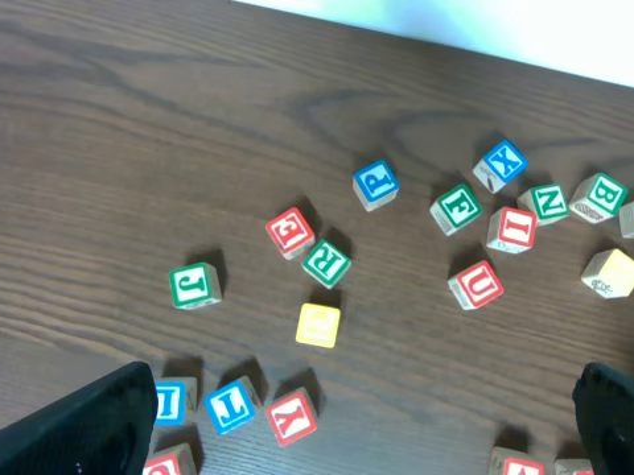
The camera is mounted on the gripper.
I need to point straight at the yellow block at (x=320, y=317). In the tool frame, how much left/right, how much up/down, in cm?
3.3cm to the left and 13.1cm down
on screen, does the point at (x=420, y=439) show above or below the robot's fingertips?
below
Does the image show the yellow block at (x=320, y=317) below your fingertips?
no
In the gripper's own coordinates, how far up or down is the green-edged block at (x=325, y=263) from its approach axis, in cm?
9.8cm down
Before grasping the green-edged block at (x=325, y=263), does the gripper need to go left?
yes
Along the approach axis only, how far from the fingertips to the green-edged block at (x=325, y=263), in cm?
22.9cm
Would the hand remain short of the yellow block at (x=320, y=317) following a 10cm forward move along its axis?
yes
